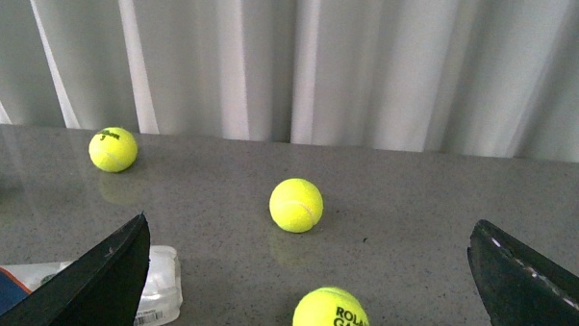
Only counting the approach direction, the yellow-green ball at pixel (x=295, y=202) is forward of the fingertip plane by 28.1 cm.
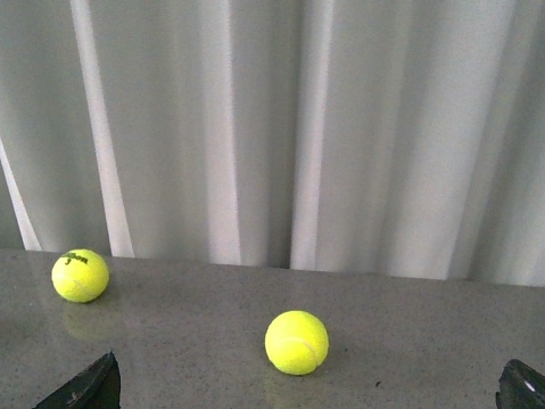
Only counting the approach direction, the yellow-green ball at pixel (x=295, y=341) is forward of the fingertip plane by 27.9 cm.
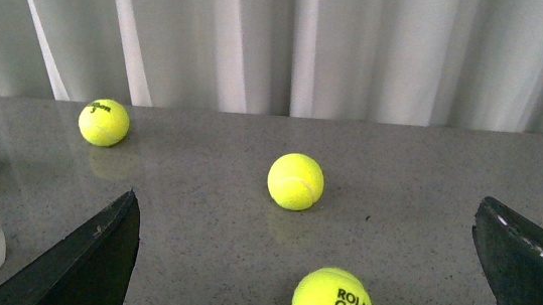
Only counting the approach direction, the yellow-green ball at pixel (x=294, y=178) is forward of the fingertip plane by 28.1 cm.
